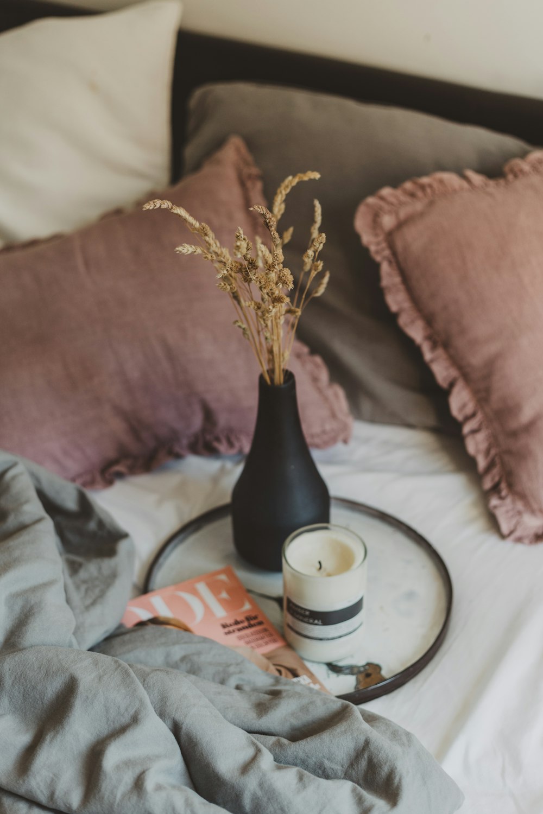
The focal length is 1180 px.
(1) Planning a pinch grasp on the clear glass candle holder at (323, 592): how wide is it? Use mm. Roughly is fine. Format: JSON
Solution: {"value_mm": 71}
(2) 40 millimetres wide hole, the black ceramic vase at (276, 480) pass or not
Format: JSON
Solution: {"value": false}
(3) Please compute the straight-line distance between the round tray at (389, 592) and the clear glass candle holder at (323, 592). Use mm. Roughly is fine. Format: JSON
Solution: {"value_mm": 132}
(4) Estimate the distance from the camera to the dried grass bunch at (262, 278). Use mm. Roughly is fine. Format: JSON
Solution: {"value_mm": 978}
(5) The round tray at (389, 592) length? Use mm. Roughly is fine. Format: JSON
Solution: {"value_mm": 285}
